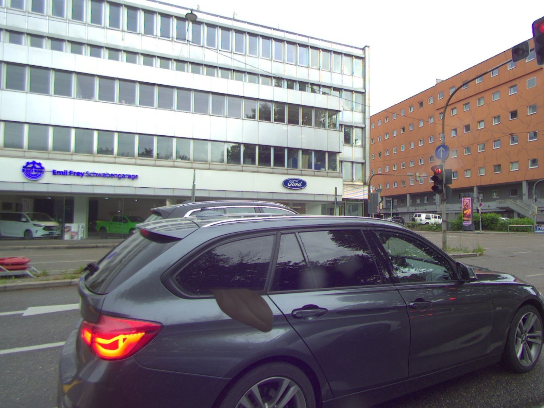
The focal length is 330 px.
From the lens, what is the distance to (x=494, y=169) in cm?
5439

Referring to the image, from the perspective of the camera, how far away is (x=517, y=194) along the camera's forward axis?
5365 centimetres

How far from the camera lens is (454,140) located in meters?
61.9

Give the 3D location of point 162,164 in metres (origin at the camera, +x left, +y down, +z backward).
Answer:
(7.64, -2.66, -23.88)

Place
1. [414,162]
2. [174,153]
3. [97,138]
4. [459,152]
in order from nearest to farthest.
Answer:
[97,138] < [174,153] < [459,152] < [414,162]

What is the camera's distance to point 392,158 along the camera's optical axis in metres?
78.5

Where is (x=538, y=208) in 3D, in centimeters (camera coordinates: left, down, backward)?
(-3887, 69, -4720)

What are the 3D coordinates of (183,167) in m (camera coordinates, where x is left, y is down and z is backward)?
(6.32, -2.53, -24.34)

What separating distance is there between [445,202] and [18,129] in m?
64.7

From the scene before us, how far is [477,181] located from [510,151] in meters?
7.16

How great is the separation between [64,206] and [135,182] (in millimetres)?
16487

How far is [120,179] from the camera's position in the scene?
2296cm

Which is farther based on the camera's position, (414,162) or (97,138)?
(414,162)

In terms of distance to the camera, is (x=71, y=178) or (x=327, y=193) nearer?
(x=71, y=178)

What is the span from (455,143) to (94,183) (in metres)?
61.5

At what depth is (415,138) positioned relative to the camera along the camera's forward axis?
2814 inches

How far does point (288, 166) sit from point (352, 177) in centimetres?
924

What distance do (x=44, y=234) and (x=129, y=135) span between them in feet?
29.4

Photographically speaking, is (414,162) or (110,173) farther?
(414,162)

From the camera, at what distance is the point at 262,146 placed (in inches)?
1172

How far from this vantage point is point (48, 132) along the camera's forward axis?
71.8 feet

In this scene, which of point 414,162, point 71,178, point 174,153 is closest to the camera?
point 71,178

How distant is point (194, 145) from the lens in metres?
26.9
